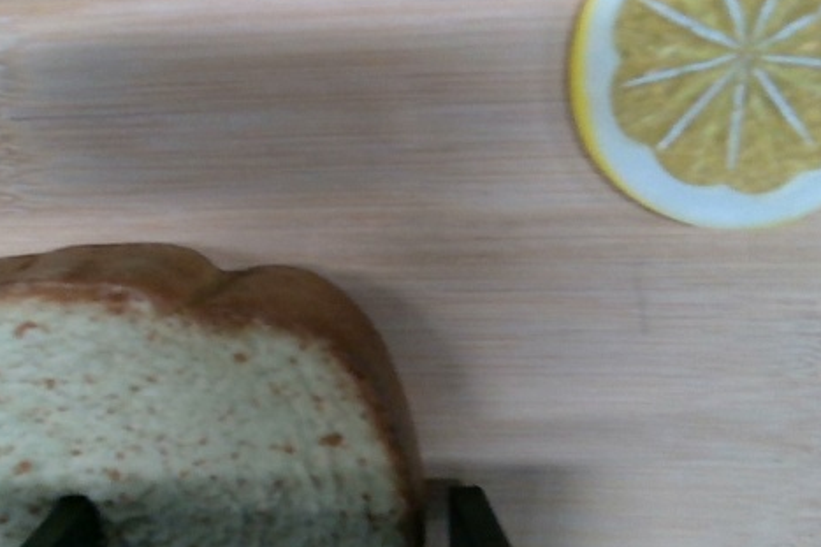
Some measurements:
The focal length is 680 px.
### Looking at this photo, which direction (right or left) should the gripper shift to line up with the lemon slice @ (726, 65)?
right

### Keeping the tan bread slice @ (222, 408) where it is, which way must the lemon slice @ (726, 65) be moved to reach it, right or left?
left

### In the image, is the lemon slice @ (726, 65) down or up with respect to the tan bread slice @ (222, 408)?
up

